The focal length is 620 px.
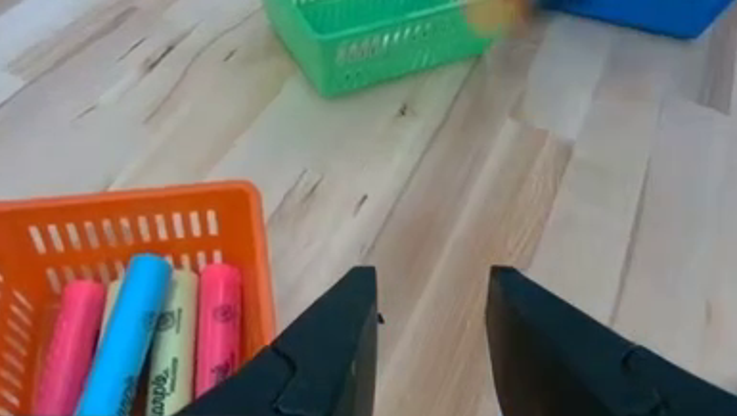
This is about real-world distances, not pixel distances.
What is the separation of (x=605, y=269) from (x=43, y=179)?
0.296m

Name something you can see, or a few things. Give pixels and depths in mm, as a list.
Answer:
- orange bin (108, 309): 262 mm

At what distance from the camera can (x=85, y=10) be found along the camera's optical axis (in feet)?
1.354

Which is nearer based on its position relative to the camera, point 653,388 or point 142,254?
point 653,388

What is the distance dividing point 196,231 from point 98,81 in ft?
0.525

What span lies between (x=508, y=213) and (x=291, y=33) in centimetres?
16.6

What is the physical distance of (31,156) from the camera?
33.3 cm

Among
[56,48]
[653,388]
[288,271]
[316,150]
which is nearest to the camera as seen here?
[653,388]

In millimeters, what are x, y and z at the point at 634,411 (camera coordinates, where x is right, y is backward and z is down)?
(26, -61, 20)

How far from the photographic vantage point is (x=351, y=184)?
0.339 m

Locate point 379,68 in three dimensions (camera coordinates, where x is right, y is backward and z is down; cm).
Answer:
(0.7, -37.2, -8.4)

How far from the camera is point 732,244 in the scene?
33.4cm

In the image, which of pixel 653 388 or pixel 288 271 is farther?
pixel 288 271

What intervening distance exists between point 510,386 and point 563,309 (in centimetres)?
1.5

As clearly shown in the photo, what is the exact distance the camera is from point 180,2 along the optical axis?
0.426 meters

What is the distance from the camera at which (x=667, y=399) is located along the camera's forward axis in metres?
0.062

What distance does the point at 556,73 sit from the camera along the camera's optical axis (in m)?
0.412

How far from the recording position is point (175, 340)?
0.834 feet
